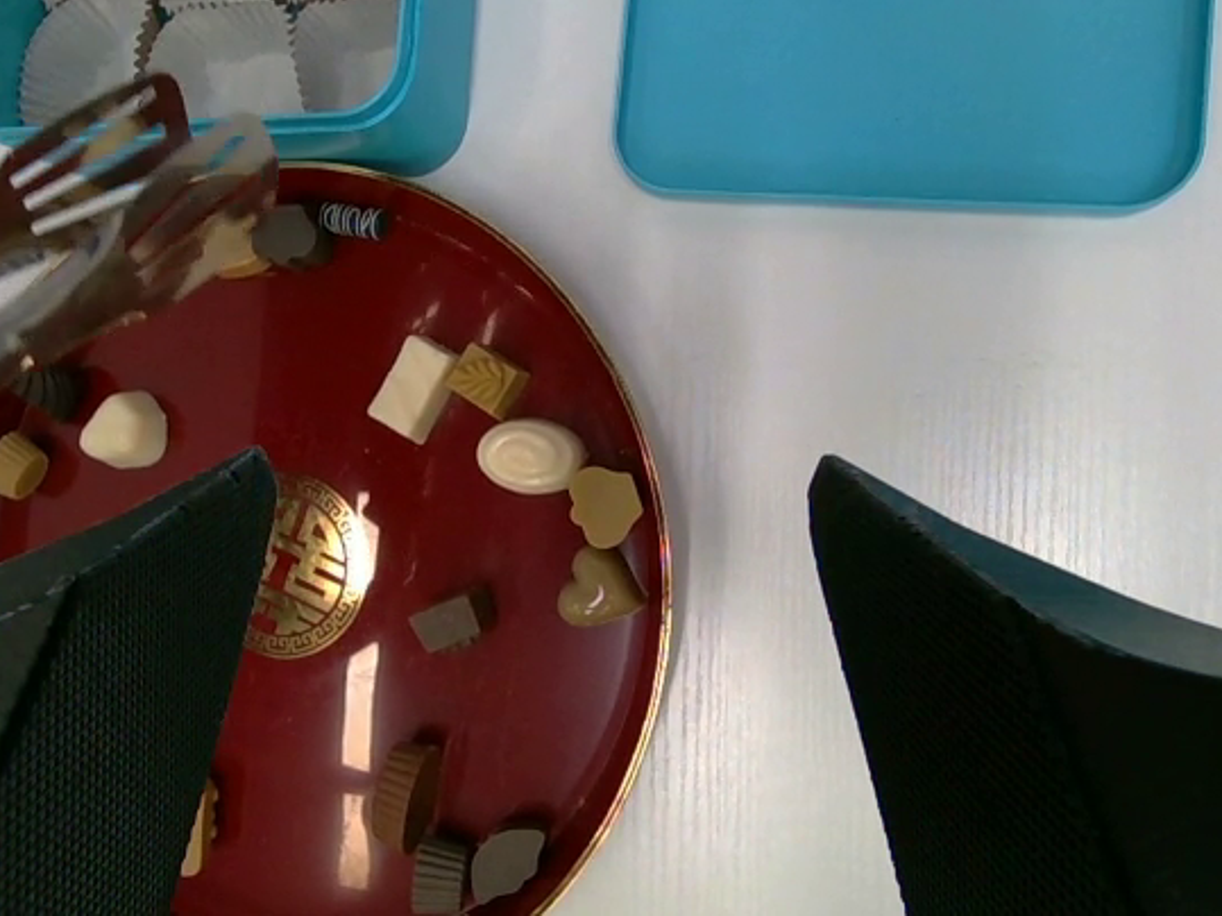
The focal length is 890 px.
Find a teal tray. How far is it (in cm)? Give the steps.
Location: (880, 14)
Opposite edges: (629, 19), (1209, 19)
Size in pixels = 1209 - 629 = 580 px
Real size ≈ 19.0 cm
Distance = focal length × real size / size in pixels = 890 × 19.0 / 580 = 29.2 cm
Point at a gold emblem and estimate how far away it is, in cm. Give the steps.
Location: (316, 563)
Opposite edges: (299, 655), (332, 491)
Size in pixels = √((332 - 299)² + (655 - 491)²) = 167 px
Real size ≈ 6.3 cm
Distance = focal length × real size / size in pixels = 890 × 6.3 / 167 = 33.6 cm
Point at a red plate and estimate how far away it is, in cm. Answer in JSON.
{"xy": [275, 361], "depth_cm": 35.1}
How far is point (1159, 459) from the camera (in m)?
0.274
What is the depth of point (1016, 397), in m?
0.286
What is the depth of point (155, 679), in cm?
10.6
